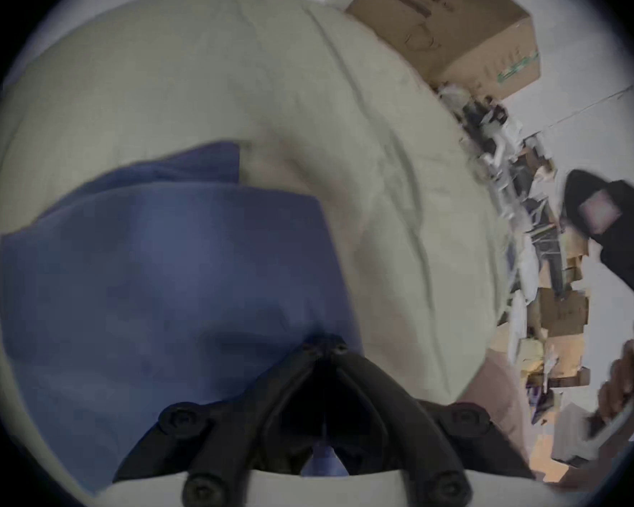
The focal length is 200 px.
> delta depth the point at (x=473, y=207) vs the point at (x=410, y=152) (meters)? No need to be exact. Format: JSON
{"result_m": 0.07}
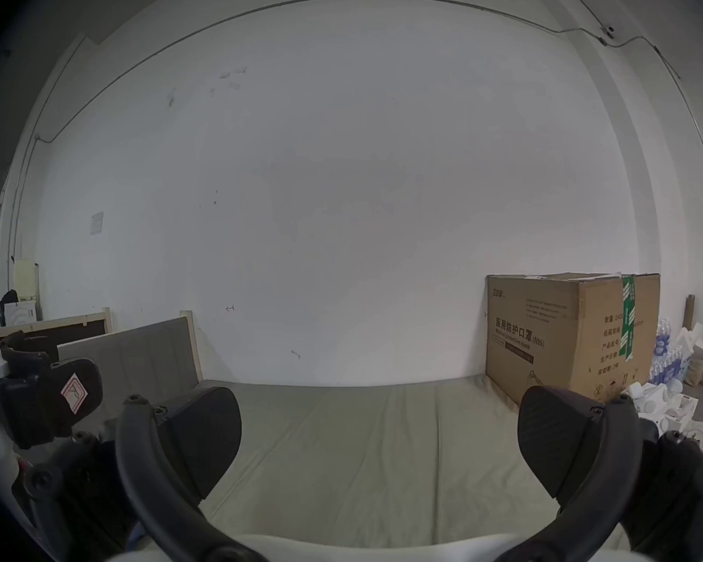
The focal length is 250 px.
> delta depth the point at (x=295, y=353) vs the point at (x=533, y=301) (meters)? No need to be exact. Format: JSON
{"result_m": 0.45}
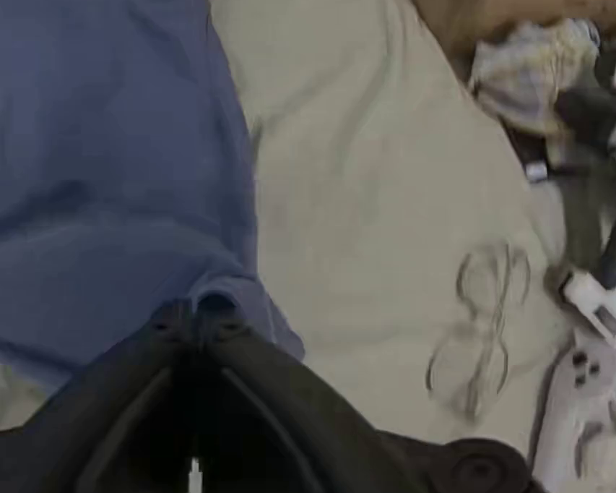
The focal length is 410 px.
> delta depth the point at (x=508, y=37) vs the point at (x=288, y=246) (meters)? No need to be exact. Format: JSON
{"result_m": 0.08}
